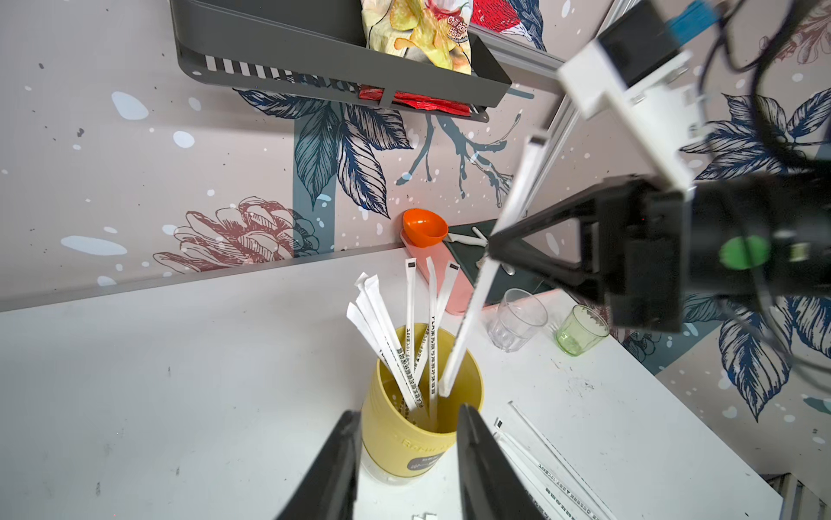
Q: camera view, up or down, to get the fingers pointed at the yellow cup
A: down
